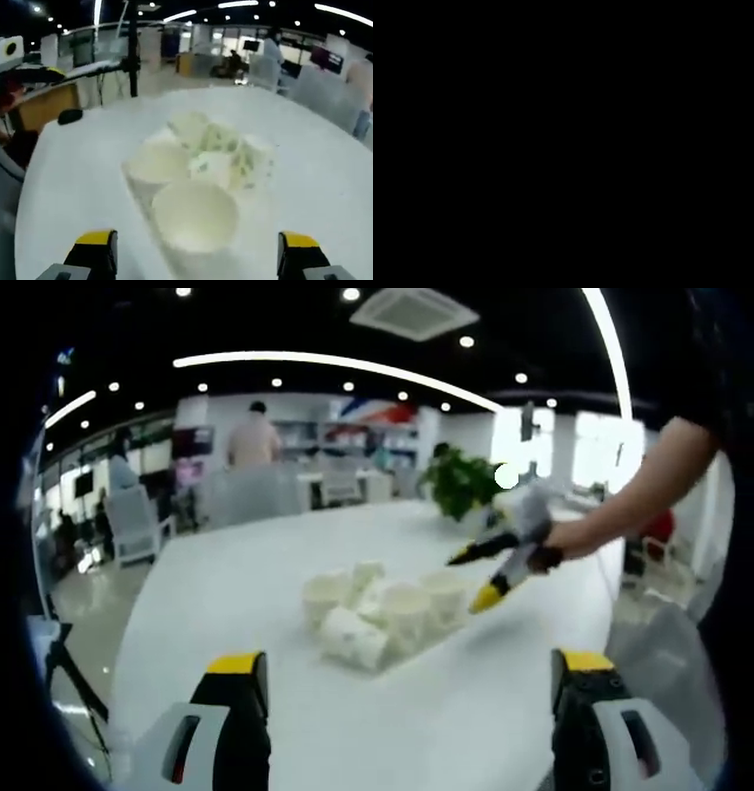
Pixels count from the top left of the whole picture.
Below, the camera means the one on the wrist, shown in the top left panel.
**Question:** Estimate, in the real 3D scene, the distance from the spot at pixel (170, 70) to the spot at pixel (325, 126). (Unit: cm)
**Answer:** Approx. 557 cm

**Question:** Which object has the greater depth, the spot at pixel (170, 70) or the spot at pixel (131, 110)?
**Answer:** The spot at pixel (170, 70)

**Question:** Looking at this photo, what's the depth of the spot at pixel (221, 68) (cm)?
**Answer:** Approx. 503 cm

